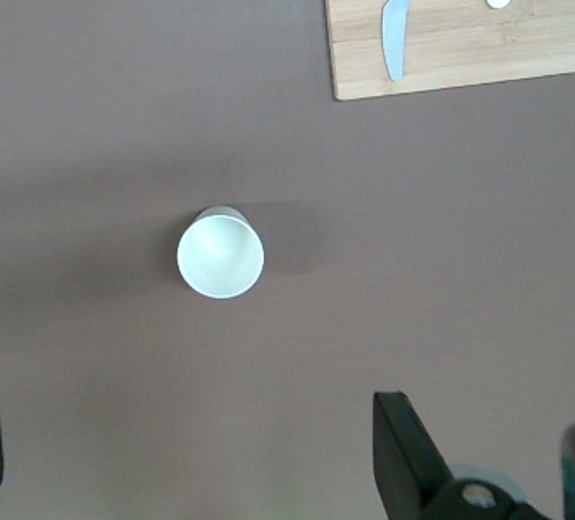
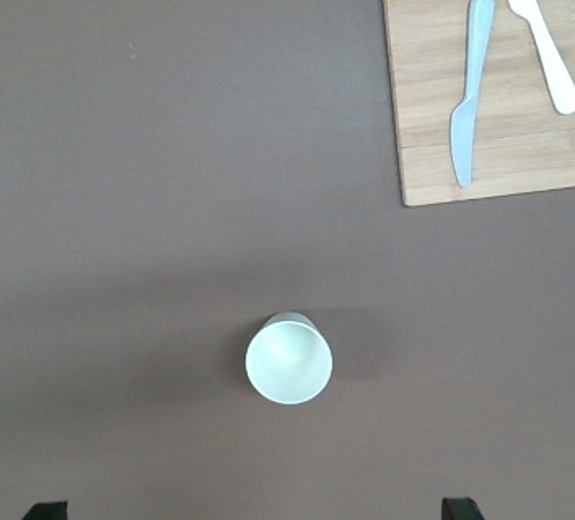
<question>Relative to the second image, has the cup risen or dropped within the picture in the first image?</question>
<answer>risen</answer>
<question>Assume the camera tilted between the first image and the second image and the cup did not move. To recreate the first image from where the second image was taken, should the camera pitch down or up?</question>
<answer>down</answer>
